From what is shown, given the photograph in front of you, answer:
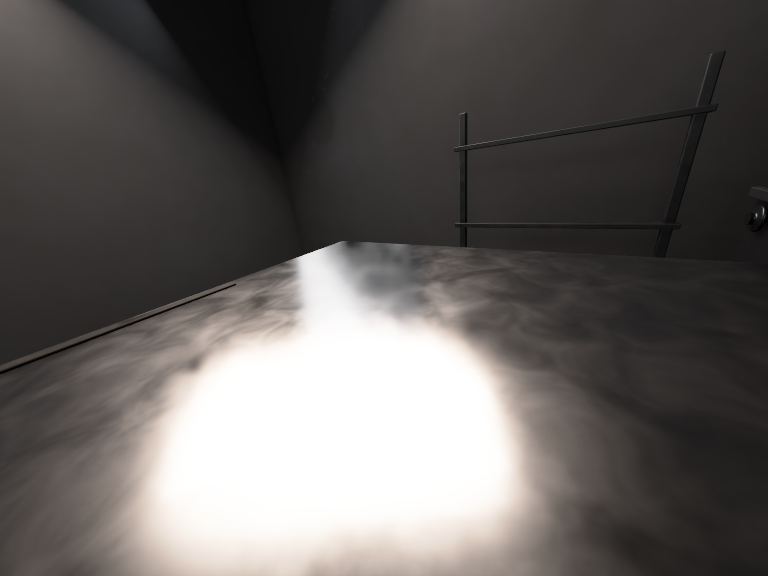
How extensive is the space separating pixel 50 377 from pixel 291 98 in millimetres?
2329

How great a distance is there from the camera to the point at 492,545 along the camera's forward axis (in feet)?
0.35

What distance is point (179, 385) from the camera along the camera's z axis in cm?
22.3

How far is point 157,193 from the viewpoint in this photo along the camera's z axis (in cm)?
167.1

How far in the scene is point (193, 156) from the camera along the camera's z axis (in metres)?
1.79

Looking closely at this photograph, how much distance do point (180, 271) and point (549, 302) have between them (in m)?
2.19

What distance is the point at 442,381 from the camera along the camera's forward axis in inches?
7.58

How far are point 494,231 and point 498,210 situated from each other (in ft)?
0.38

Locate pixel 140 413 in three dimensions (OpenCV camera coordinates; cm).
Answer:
(-17.9, 9.2, 19.8)

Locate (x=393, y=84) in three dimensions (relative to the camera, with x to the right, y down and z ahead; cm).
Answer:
(5.4, -116.4, 154.0)

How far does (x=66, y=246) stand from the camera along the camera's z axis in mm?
1405

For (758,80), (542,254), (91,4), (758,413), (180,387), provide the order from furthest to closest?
(91,4) → (758,80) → (542,254) → (180,387) → (758,413)

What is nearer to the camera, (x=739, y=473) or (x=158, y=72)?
(x=739, y=473)

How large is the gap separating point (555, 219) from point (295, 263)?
1334 millimetres

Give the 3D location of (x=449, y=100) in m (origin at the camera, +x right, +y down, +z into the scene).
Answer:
(0.342, -0.980, 1.406)

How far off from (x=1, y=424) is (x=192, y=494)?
20.2cm

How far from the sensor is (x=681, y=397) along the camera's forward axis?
158 mm

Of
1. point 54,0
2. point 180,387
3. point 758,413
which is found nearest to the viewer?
point 758,413

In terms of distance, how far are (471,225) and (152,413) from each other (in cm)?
135.1

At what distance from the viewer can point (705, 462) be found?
125 mm

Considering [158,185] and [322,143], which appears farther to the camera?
[322,143]

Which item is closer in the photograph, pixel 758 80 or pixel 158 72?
pixel 758 80

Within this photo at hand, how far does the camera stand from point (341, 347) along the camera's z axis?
0.808 ft
